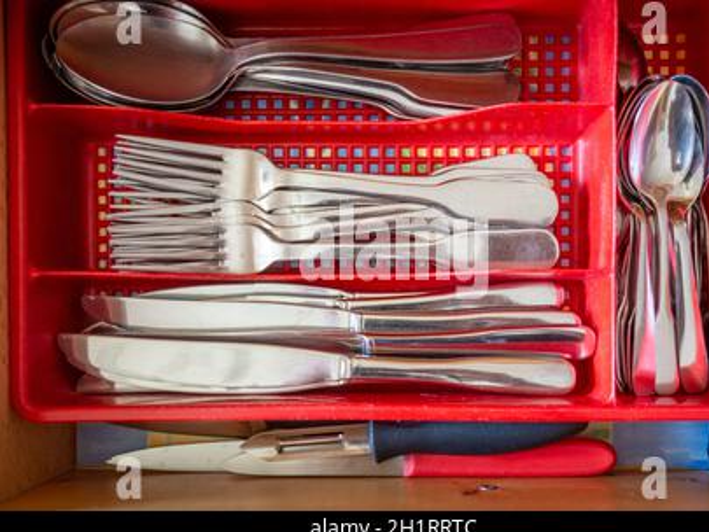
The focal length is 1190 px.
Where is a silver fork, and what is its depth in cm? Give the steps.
Position in the image: (268, 252)
Endpoints: (111, 252), (555, 249)
Apparent span = √((555 − 111)² + (252 − 249)²) = 444 px
Real span ≈ 19.8 cm
Depth = focal length × real span / apparent span = 1190 × 19.8 / 444 = 53.1 cm
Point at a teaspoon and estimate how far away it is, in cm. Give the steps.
Position in the image: (657, 186)
Endpoints: (664, 84), (664, 392)
Apparent span = 392 − 84 = 308 px
Real span ≈ 13.7 cm
Depth = focal length × real span / apparent span = 1190 × 13.7 / 308 = 52.9 cm
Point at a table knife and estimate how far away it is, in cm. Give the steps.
Position in the image: (298, 366)
Endpoints: (67, 356), (575, 377)
Apparent span = √((575 − 67)² + (377 − 356)²) = 508 px
Real span ≈ 22.3 cm
Depth = focal length × real span / apparent span = 1190 × 22.3 / 508 = 52.2 cm
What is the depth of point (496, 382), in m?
0.53
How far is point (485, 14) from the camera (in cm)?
54.9
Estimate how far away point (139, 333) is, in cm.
53.0
